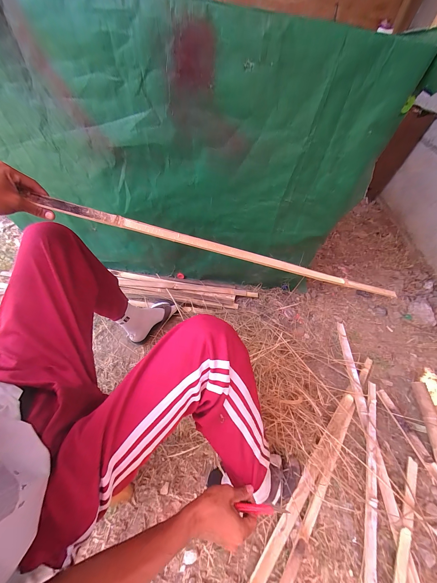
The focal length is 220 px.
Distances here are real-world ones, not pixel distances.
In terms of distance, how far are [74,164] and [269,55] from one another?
0.560 meters

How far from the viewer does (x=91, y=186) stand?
0.668 meters

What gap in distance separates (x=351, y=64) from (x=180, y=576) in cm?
118.8

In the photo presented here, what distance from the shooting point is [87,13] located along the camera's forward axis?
40.9cm

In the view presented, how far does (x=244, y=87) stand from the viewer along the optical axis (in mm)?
498

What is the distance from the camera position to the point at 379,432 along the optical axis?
73.4 cm

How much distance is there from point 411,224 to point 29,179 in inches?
73.33

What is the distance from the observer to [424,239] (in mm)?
1292

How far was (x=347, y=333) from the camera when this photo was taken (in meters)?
0.978

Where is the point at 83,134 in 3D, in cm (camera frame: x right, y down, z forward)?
(-35.1, -40.9, 57.2)

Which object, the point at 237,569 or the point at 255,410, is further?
the point at 237,569

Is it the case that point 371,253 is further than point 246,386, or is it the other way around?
point 371,253

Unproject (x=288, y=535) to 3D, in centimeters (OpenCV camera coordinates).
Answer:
(17.3, 60.7, 54.7)

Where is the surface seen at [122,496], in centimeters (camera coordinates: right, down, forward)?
(-23.1, 49.1, 52.8)

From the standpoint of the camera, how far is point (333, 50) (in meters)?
0.428

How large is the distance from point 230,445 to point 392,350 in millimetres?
894

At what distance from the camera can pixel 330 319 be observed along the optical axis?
101.8 cm

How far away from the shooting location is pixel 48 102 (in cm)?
52.5

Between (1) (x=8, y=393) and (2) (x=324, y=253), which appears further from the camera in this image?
(2) (x=324, y=253)

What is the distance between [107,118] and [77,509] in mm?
773

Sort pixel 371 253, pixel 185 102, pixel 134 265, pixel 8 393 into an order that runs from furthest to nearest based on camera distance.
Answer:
pixel 371 253
pixel 134 265
pixel 185 102
pixel 8 393

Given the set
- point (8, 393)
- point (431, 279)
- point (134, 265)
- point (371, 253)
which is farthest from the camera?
point (371, 253)

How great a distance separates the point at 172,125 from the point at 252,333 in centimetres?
72.7
